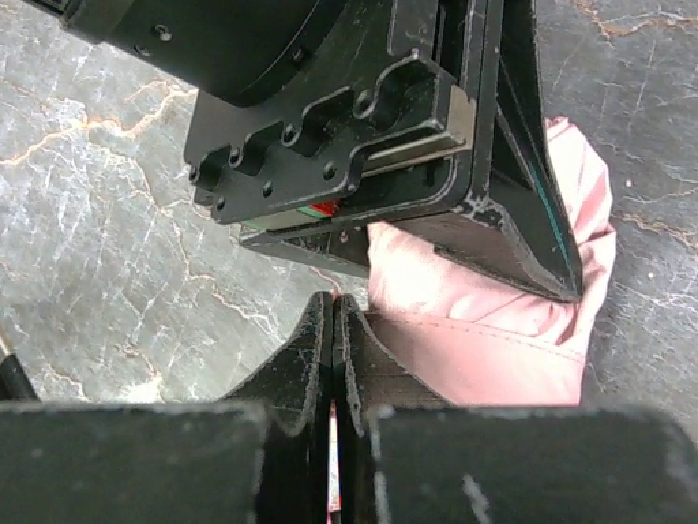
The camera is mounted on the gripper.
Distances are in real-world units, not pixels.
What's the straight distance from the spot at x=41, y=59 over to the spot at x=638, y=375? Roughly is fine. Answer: 35 cm.
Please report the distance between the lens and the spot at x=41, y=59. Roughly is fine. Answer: 31 cm.
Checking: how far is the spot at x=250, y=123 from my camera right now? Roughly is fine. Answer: 11 cm.
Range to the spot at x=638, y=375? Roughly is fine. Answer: 16 cm.
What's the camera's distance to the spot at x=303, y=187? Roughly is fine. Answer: 10 cm.
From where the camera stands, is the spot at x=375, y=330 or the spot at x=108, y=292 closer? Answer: The spot at x=375, y=330.
